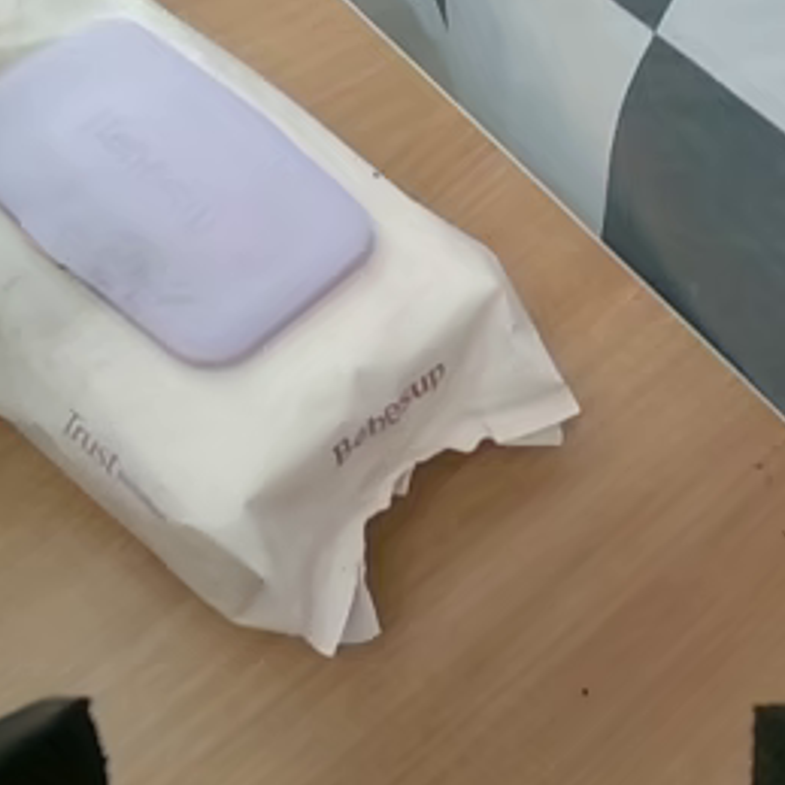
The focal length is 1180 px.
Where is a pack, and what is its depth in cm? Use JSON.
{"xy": [240, 453], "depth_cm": 29.0}
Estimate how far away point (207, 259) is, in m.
0.30
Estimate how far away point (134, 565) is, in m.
0.34
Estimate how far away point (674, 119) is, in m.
0.37
